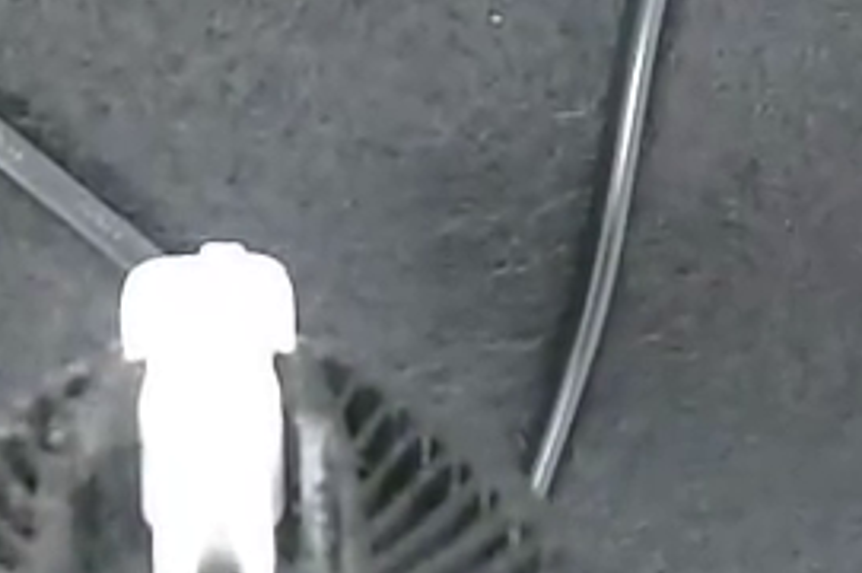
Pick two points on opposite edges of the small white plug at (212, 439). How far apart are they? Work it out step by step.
Physical span ≈ 1.2 cm
Opposite edges: (141, 439), (281, 439)
Span in pixels = 281 - 141 = 140 px
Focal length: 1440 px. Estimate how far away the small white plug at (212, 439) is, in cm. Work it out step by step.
Depth = focal length · physical span / span in pixels = 1440 · 1.2 / 140 = 12.3 cm
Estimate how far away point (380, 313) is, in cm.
16.9
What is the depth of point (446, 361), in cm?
17.1
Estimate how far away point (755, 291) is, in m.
0.171
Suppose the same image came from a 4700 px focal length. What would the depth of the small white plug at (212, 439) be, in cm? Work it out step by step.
Depth = focal length · physical span / span in pixels = 4700 · 1.2 / 140 = 40.3 cm
